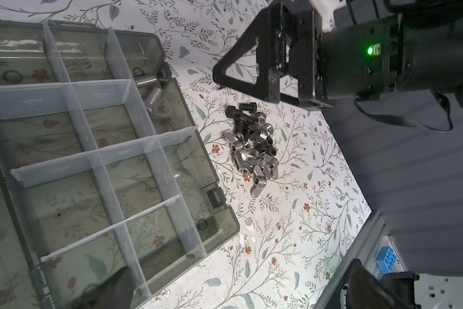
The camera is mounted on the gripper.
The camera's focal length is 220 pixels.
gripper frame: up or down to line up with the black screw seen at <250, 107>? down
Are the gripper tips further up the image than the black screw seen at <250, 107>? no
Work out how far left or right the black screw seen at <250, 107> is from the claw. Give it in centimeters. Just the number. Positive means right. 2.5
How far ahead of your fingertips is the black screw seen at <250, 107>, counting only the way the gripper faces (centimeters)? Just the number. 38.2
